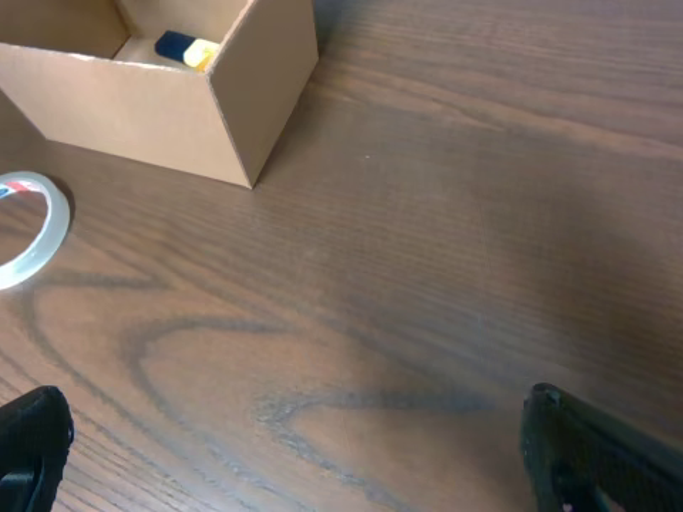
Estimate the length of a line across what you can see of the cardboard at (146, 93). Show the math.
Actual span ≈ 21.1 cm
Edges: (4, 93), (299, 93)
Apparent span = 299 - 4 = 295 px
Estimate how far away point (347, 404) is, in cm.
24.4
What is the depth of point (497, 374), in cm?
23.9
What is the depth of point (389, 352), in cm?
25.4
